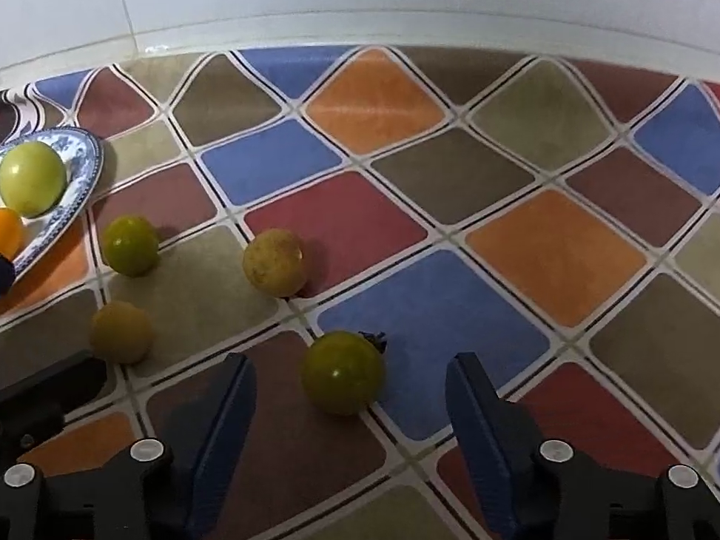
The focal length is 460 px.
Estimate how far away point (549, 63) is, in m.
0.248
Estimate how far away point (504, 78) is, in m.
0.256
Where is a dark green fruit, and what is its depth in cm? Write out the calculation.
Location: (342, 371)
Edge pixels: (301, 367), (384, 379)
Apparent size = √((384 - 301)² + (379 - 367)²) = 84 px
Actual size ≈ 2.7 cm
Depth = focal length · actual size / apparent size = 460 · 2.7 / 84 = 14.8 cm
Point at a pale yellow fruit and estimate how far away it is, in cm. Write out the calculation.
Location: (274, 261)
Edge pixels: (275, 228), (275, 297)
Apparent size = 297 - 228 = 69 px
Actual size ≈ 2.8 cm
Depth = focal length · actual size / apparent size = 460 · 2.8 / 69 = 18.7 cm
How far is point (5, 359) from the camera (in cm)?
16.9
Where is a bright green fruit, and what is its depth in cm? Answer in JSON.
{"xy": [129, 243], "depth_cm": 19.2}
